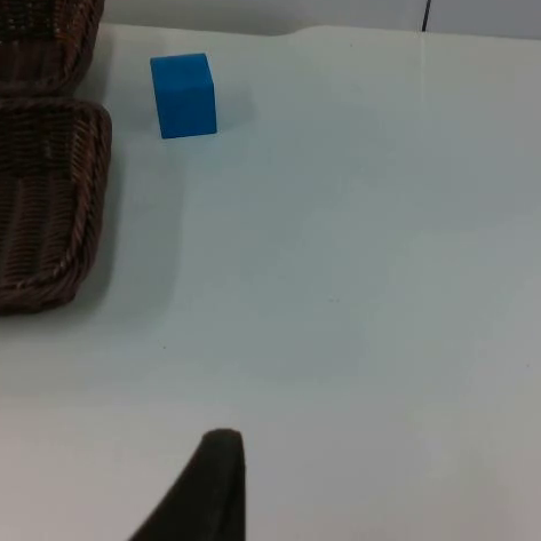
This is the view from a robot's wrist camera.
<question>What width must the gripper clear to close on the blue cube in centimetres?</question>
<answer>Around 4.7 cm.</answer>
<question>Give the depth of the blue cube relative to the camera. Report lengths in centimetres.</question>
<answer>Around 58.3 cm.</answer>
